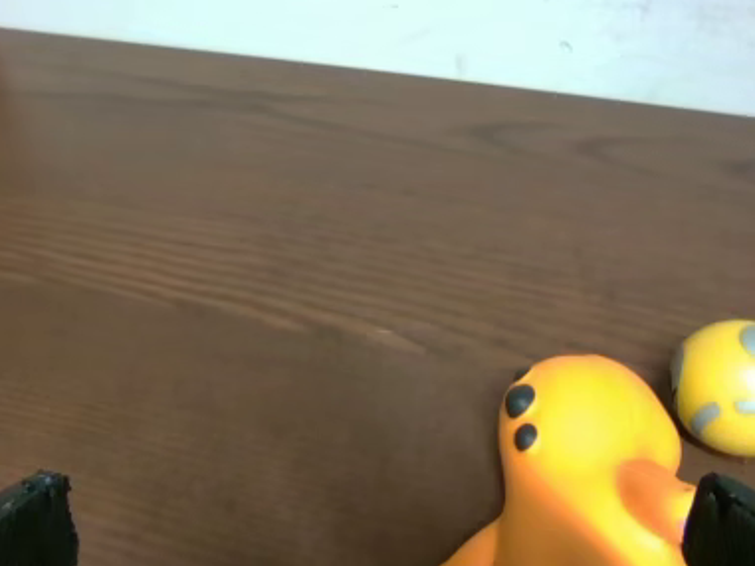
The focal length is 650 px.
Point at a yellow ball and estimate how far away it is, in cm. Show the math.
Location: (748, 382)
Edges: (747, 321), (747, 456)
Span in pixels = 456 - 321 = 135 px
True span ≈ 5.6 cm
Depth = focal length × true span / span in pixels = 650 × 5.6 / 135 = 27.0 cm
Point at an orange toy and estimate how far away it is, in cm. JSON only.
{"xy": [575, 561], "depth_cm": 18.8}
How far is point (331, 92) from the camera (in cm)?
56.6
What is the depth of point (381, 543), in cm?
24.9
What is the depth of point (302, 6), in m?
0.59
